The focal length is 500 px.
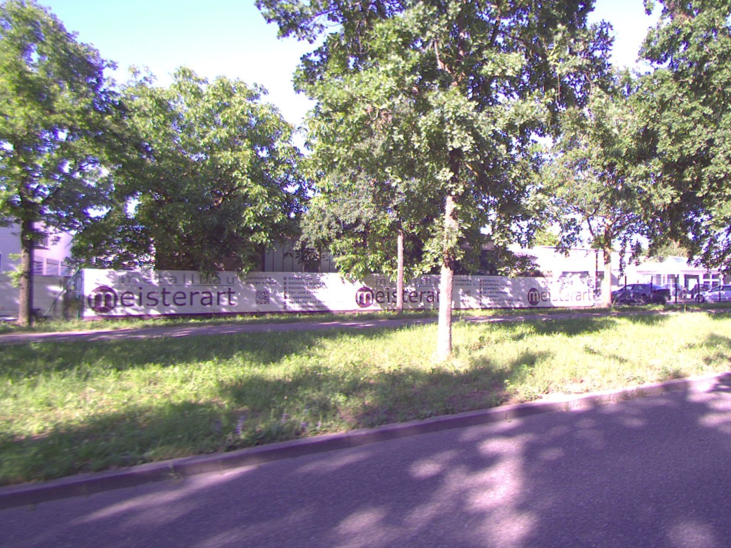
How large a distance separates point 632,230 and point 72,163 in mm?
25867

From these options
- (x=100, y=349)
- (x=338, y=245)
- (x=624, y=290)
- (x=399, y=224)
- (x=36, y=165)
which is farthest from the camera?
(x=624, y=290)

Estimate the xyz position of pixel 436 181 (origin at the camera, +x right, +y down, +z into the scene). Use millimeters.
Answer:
(1464, -1822, 10178)

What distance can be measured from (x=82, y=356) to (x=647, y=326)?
12.6 meters

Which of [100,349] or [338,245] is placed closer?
[100,349]

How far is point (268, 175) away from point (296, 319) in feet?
30.3

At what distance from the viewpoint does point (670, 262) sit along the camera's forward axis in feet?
226

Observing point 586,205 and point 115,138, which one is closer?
point 115,138

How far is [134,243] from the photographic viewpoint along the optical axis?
19678 mm

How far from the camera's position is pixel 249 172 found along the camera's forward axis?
69.1 ft

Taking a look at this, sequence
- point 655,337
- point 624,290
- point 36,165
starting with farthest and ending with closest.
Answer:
point 624,290 → point 36,165 → point 655,337

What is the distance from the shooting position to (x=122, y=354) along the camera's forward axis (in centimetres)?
915

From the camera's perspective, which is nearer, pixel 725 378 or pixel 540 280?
pixel 725 378

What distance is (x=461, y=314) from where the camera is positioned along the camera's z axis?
592 inches

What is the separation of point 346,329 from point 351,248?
11264mm

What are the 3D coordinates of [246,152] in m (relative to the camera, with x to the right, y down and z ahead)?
(-4.44, -4.42, 19.52)

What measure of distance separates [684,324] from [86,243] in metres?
20.3

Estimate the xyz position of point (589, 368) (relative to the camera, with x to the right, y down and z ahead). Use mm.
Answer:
(3336, 1368, 7237)

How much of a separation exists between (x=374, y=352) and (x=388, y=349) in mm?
264

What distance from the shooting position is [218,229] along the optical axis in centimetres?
1965

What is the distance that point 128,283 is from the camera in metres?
19.1

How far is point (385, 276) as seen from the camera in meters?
23.1

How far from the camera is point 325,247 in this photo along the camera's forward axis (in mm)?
22142
